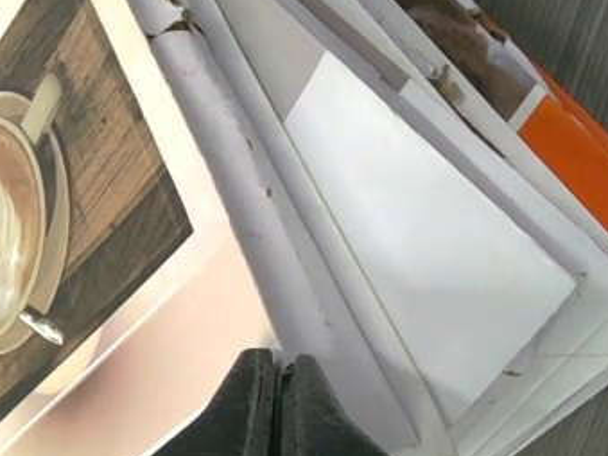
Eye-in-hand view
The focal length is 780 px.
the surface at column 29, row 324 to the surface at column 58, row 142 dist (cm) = 4.9
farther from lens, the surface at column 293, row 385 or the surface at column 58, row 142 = surface at column 58, row 142
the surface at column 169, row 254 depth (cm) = 17.4
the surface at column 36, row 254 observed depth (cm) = 20.7
